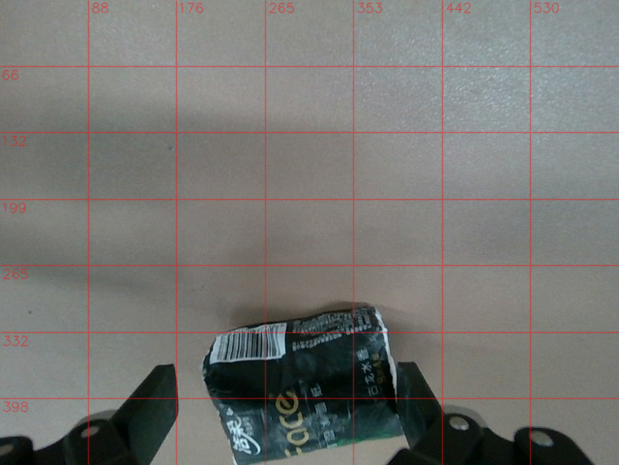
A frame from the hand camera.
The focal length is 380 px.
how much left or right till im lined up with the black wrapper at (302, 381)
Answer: About 0.7 centimetres to the right, I think.
